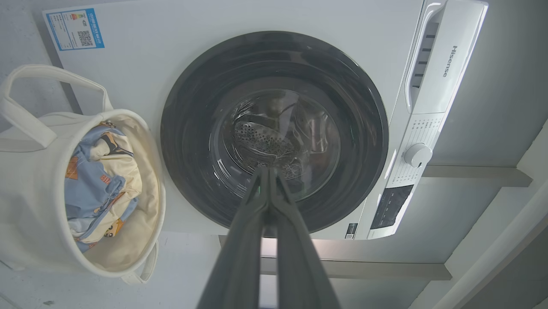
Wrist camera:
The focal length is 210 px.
Operator: Grasp planning: width of the dial at <417, 155>?
A. 4.1 cm B. 8.5 cm C. 5.9 cm
Robot: C
Operator: I want to know how far the dial at <417, 155> is from the camera.
A. 10.5 cm B. 22.6 cm C. 48.6 cm
Robot: C
Operator: Based on this photo, what's the distance between the door at <192, 171> and the dial at <417, 155>?
A. 11.5 cm B. 24.6 cm C. 112.6 cm D. 52.6 cm
Robot: D
